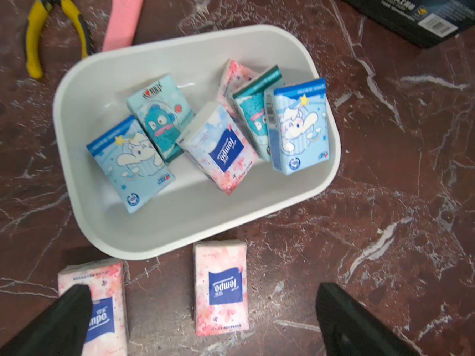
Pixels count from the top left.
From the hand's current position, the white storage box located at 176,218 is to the left.
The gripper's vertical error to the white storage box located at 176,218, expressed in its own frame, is 7cm down.
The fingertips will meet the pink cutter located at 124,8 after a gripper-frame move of 9cm to the left, 11cm up and 25cm forward.
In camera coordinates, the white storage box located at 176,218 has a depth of 24cm.
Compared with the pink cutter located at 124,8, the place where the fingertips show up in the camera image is lower.
